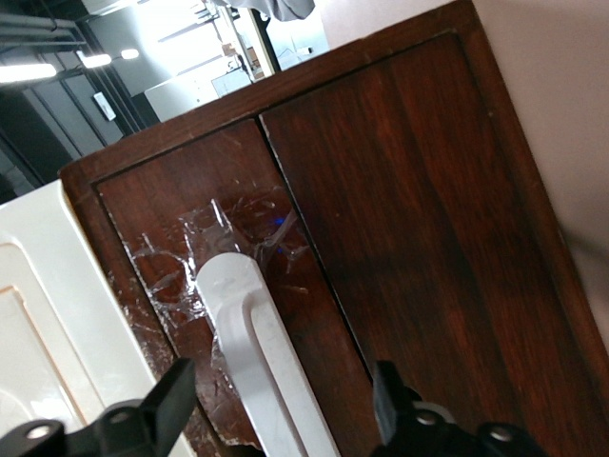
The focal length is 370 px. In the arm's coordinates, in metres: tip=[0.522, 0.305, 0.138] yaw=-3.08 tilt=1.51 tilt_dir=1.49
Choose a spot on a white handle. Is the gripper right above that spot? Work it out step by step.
White handle: pixel (263, 366)
Spot straight below the gripper: (280, 352)
Offset right in the image ≈ -0.001 m
Offset up in the image ≈ 0.011 m (measured in the arm's xy plane; from this camera angle, the point appears below the landing spot)
Image right, in the arm's axes = (cos(yaw), sin(yaw)) = (cos(-3.08), sin(-3.08)) = (-0.998, -0.062)
Image up, in the arm's axes = (-sin(yaw), cos(yaw)) = (0.062, -0.998)
Move = offset right · image right + offset up · image up = -0.001 · (-0.998, -0.062) + 0.011 · (0.062, -0.998) = (0.002, -0.011) m
Goal = tip + move = (0.522, 0.305) + (0.002, -0.011) = (0.524, 0.294) m
Length of the move = √(0.002² + (-0.011)²) = 0.011 m
Lined up (within 0.02 m)? 0.011 < 0.02, so yes
